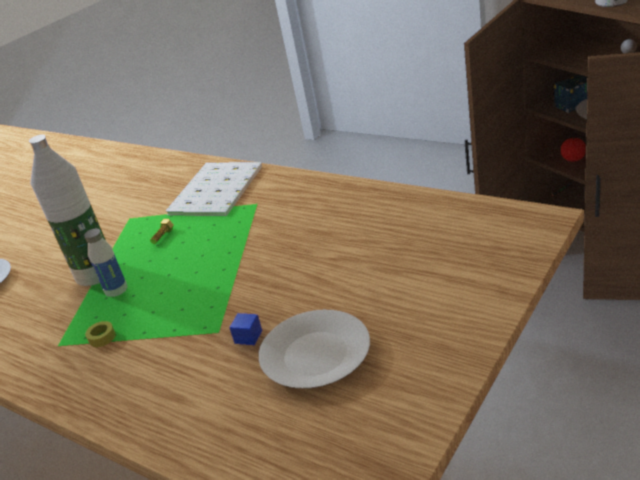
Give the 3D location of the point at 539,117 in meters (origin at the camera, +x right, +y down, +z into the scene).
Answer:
(0.733, -0.409, 2.415)

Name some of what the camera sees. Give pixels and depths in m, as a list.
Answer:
- bolt [162, 231]: 1.562 m

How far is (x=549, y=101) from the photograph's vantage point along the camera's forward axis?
2.375 metres

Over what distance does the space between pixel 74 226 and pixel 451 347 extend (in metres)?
0.753

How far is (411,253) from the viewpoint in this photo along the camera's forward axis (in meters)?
1.357

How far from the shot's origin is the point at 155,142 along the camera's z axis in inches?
143.49

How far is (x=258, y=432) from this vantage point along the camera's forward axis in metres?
1.058

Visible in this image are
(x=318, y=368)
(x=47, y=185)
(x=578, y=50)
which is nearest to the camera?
(x=318, y=368)

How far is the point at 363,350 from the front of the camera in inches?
44.74

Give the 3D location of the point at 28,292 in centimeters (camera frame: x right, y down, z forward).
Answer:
(-60.1, 10.8, 148.9)

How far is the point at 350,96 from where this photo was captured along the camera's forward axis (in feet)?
10.525

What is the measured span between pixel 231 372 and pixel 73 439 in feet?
0.877

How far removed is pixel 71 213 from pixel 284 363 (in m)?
0.531

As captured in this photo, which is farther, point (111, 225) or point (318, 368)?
point (111, 225)

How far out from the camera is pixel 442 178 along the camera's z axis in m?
2.832

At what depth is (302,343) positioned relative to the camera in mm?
1197

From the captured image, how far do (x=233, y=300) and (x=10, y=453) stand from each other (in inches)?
43.03

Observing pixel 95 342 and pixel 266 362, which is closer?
pixel 266 362
